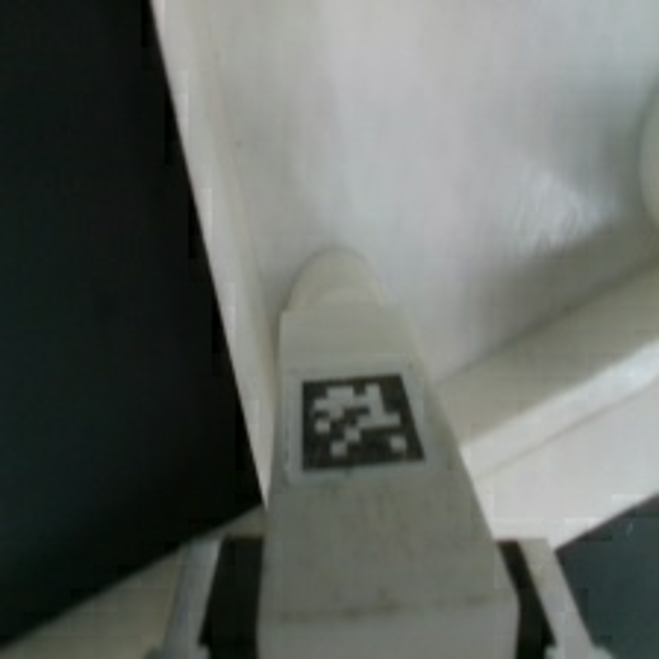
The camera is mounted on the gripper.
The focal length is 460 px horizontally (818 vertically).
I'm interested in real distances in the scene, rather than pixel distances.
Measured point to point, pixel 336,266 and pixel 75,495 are 9.7 cm apart.
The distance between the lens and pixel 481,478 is 13.2 cm.
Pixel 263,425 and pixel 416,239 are 5.7 cm apart.
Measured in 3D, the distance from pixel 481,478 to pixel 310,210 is 6.6 cm.
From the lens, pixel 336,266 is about 13.4 cm away.
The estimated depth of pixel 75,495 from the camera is 15.3 cm.
